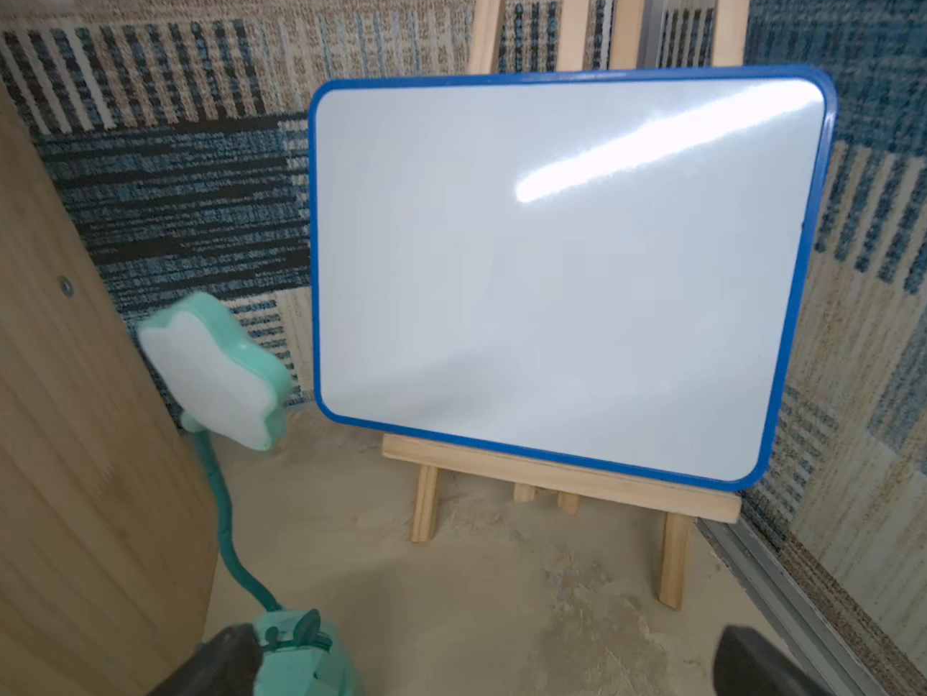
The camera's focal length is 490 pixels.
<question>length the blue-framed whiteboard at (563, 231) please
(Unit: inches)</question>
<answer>11.8</answer>
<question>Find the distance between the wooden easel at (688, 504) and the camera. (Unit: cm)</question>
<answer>29.0</answer>
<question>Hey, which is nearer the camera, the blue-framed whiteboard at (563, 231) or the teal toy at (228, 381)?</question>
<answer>teal toy</answer>
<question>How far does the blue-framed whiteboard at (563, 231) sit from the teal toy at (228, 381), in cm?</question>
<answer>20.6</answer>
